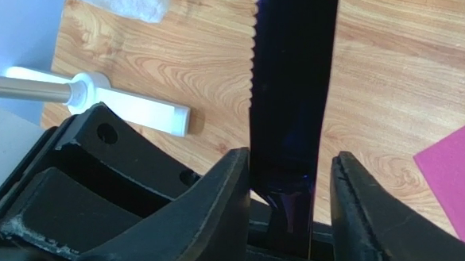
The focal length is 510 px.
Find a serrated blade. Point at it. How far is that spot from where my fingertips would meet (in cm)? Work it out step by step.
Where the fingertips would meet: at (287, 162), depth ≈ 14.9 cm
Serrated blade: at (301, 34), depth ≈ 11.9 cm
Forward = object depth − fingertip depth = 11.9 − 14.9 = -3.0 cm
Right of the fingertips ≈ 0.3 cm
Down from the fingertips ≈ -3.3 cm
Total distance = √(forward² + right² + down²) = √((-3.0)² + 0.3² + (-3.3)²) = 4.5 cm
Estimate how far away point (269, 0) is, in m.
0.117
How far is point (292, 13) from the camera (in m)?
0.117
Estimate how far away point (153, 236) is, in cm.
8.7
